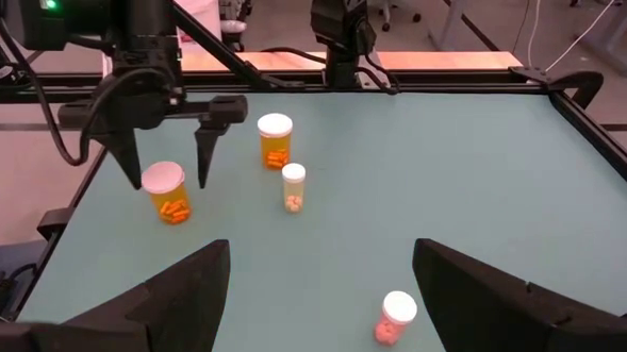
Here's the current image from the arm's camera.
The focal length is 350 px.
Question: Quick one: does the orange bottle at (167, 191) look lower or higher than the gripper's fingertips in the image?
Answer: Higher.

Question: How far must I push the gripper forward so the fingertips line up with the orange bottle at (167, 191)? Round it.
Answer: 10 in.

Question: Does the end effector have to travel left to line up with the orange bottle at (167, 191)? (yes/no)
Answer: Yes.

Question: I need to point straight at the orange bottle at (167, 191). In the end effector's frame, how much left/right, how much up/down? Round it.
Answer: 6 in to the left, 3 in down.

